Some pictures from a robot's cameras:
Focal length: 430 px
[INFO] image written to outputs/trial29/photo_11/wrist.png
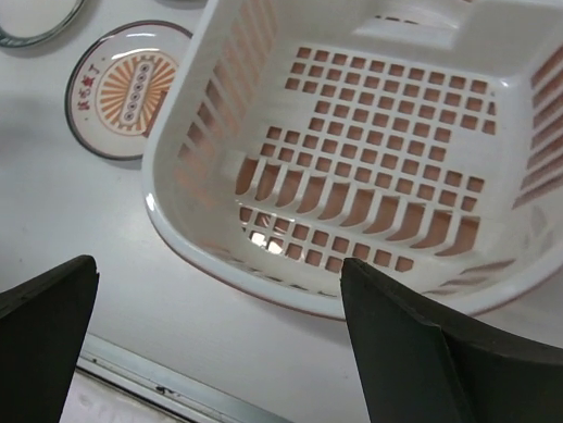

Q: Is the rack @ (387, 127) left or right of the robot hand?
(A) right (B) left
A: A
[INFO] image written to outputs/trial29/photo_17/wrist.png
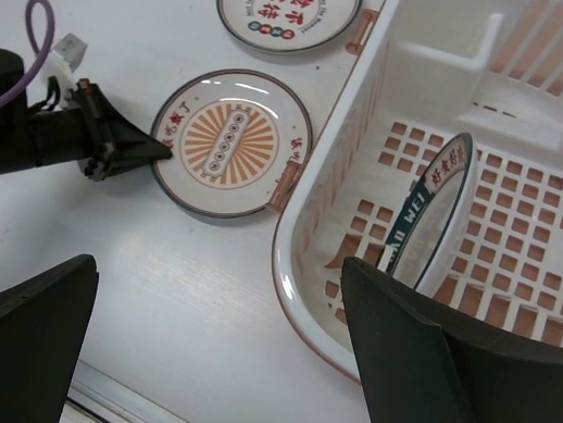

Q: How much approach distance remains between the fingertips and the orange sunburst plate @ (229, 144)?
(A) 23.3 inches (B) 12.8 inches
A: B
